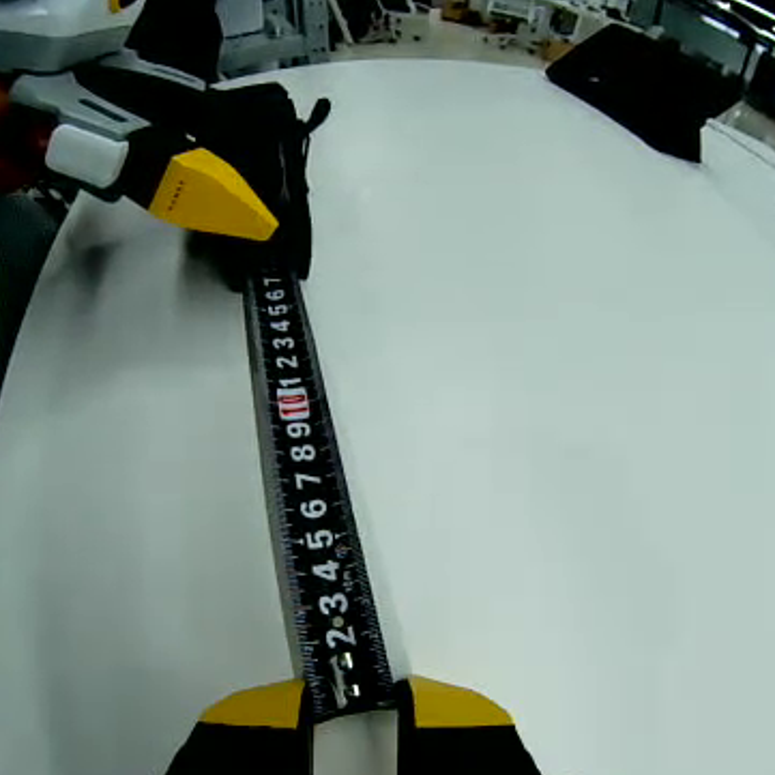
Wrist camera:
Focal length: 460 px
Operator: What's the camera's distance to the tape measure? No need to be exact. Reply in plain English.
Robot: The distance from the camera to the tape measure is 5 in.
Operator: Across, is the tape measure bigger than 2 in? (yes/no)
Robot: No.
